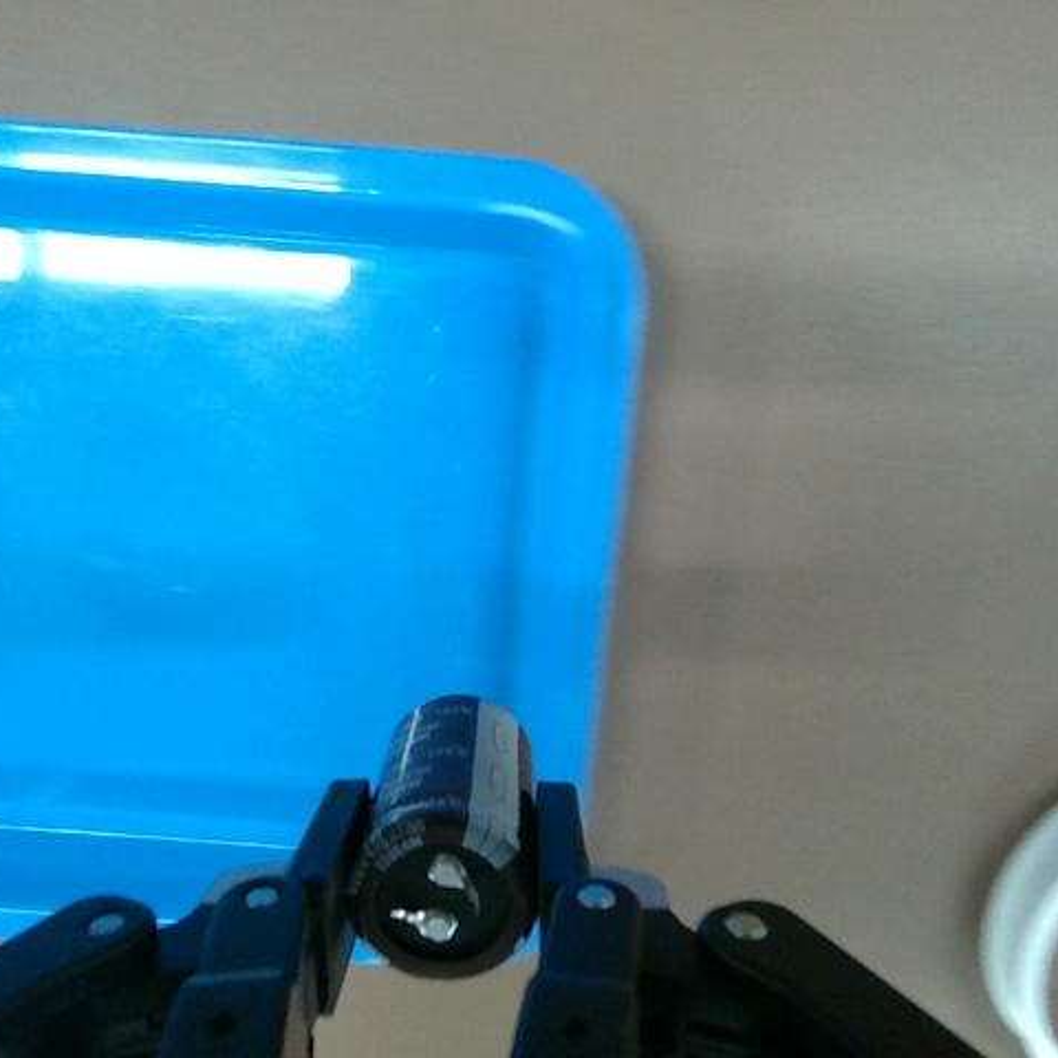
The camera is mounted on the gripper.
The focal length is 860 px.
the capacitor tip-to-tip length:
49 millimeters
